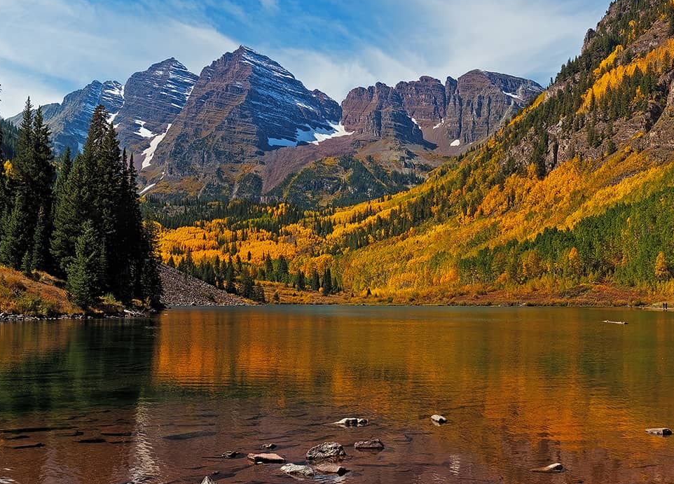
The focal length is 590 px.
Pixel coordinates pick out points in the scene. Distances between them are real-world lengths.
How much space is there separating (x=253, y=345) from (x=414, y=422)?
37.1 meters

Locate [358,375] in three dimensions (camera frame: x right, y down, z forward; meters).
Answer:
(1.34, 8.63, 37.68)

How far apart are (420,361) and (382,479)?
29.5m

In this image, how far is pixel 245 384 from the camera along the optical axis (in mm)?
33621

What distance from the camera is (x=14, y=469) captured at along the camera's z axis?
16237 millimetres

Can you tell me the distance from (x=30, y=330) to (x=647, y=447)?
6409 centimetres

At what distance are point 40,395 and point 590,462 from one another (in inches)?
946

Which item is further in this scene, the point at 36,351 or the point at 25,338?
the point at 25,338

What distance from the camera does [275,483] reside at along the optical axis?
621 inches

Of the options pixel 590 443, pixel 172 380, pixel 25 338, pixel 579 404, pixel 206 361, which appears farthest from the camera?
pixel 25 338

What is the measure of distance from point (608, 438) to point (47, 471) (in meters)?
18.4

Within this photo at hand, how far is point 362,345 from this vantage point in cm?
5933

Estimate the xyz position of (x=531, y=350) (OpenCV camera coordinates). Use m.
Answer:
(17.47, 9.91, 53.80)

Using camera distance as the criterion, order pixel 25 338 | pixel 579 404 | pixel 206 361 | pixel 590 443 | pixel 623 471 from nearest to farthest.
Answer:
1. pixel 623 471
2. pixel 590 443
3. pixel 579 404
4. pixel 206 361
5. pixel 25 338

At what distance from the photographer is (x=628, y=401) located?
2875 cm

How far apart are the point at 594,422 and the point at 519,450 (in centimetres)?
621

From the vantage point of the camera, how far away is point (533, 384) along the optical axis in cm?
3404

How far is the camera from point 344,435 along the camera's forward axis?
2164 centimetres

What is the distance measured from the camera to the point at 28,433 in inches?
804

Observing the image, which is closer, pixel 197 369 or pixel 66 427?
pixel 66 427

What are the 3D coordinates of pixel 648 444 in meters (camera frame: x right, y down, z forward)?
(10.56, 6.92, 20.30)

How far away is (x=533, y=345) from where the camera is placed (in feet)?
192
